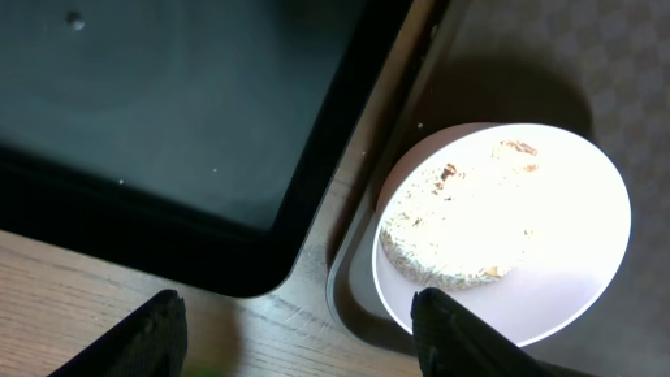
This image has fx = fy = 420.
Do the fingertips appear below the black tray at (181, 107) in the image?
Yep.
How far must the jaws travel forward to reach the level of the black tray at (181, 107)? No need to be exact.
Still 0.13 m.
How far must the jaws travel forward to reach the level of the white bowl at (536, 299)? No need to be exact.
Still 0.10 m.
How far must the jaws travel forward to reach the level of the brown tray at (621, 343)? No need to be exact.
Still 0.13 m.
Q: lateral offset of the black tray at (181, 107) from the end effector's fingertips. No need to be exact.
0.06 m to the left, more or less.
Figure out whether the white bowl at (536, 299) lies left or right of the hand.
Right, as far as I can tell.
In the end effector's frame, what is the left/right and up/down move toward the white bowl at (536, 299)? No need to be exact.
Shift 0.13 m to the right and 0.09 m down.
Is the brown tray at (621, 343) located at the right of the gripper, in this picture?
Yep.
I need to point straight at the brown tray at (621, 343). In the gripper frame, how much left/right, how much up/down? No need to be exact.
In the gripper frame, pointing the fingers straight at the brown tray at (621, 343) calls for a shift of 0.22 m to the right and 0.16 m down.
